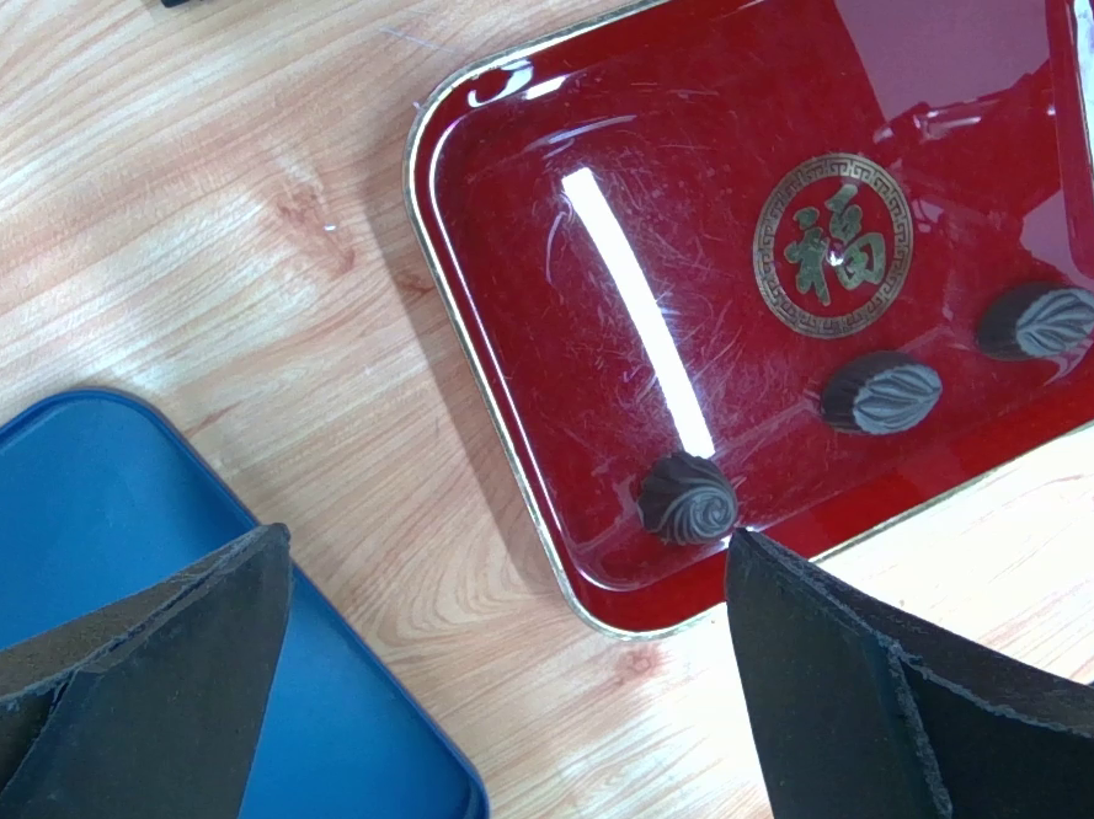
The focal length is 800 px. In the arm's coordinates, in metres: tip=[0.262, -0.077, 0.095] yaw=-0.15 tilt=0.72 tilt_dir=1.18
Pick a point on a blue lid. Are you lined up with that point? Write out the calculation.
Blue lid: at (81, 506)
Where the gripper would land if lowered vertically: (446, 459)
Gap right in the image ~ -0.100 m
Gap up in the image ~ -0.009 m
Image right, in the arm's axes = (cos(yaw), sin(yaw)) = (cos(-0.15), sin(-0.15)) = (0.989, -0.149)
Image up, in the arm's axes = (-sin(yaw), cos(yaw)) = (0.149, 0.989)
Move = gap right * image right + gap up * image up = -0.100 * (0.989, -0.149) + (-0.009) * (0.149, 0.989) = (-0.100, 0.006) m
New position = tip + move = (0.262, -0.077) + (-0.100, 0.006) = (0.162, -0.071) m
Length of the move = sqrt((-0.100)**2 + 0.006**2) = 0.100 m
Lined up (within 0.02 m)? 0.100 >= 0.02, so no
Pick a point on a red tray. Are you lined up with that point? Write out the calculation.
Red tray: at (623, 155)
Where the gripper would land if lowered vertically: (446, 459)
Gap right in the image ~ 0.049 m
Gap up in the image ~ 0.087 m
Image right, in the arm's axes = (cos(yaw), sin(yaw)) = (cos(-0.15), sin(-0.15)) = (0.989, -0.149)
Image up, in the arm's axes = (-sin(yaw), cos(yaw)) = (0.149, 0.989)
Move = gap right * image right + gap up * image up = 0.049 * (0.989, -0.149) + 0.087 * (0.149, 0.989) = (0.061, 0.079) m
New position = tip + move = (0.262, -0.077) + (0.061, 0.079) = (0.323, 0.002) m
Length of the move = sqrt(0.061**2 + 0.079**2) = 0.100 m
Lined up (within 0.02 m)? 0.100 >= 0.02, so no
